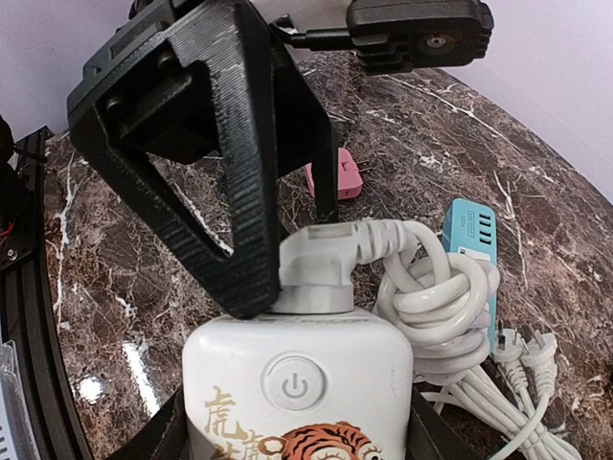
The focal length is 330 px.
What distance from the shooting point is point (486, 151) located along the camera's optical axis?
1.295 ft

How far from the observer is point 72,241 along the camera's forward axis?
0.32 m

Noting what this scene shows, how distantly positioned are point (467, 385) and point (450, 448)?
0.16 meters

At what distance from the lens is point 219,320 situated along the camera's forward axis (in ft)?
0.27

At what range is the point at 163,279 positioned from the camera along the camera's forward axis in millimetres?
289

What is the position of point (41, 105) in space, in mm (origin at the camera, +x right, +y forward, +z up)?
(-462, 438, 225)

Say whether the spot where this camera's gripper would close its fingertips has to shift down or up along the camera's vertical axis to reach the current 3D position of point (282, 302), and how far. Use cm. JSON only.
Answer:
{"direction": "up", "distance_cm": 3.3}

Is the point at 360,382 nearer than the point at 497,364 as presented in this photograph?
Yes

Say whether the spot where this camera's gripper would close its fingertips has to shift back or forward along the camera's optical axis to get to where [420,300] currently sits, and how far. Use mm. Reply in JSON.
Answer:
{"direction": "forward", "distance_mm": 19}

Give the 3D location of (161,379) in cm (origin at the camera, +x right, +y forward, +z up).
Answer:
(-11.2, 23.5, -12.2)

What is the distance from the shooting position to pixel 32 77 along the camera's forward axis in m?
0.39

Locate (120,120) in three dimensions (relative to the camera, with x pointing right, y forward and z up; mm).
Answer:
(-55, 88, 34)

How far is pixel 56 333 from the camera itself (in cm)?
25.1

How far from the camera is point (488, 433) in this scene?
0.642 ft

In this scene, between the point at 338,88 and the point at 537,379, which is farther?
the point at 338,88

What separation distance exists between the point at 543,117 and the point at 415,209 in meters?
0.35

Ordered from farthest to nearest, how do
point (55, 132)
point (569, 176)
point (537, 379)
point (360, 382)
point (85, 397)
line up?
point (55, 132) → point (569, 176) → point (85, 397) → point (537, 379) → point (360, 382)

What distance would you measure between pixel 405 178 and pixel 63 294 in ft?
1.30

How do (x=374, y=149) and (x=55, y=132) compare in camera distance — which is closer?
(x=374, y=149)

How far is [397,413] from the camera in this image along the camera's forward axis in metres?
0.07

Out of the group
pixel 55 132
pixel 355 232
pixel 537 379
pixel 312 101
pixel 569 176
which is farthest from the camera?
pixel 55 132

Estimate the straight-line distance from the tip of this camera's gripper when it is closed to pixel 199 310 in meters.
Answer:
0.20

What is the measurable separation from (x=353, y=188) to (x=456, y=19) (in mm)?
248

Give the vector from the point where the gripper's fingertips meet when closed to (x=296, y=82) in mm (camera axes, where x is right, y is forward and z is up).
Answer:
(-1, 28, 111)

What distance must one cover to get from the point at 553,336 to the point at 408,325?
19.1cm

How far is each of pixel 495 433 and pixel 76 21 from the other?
741 mm

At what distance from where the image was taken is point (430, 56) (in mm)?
112
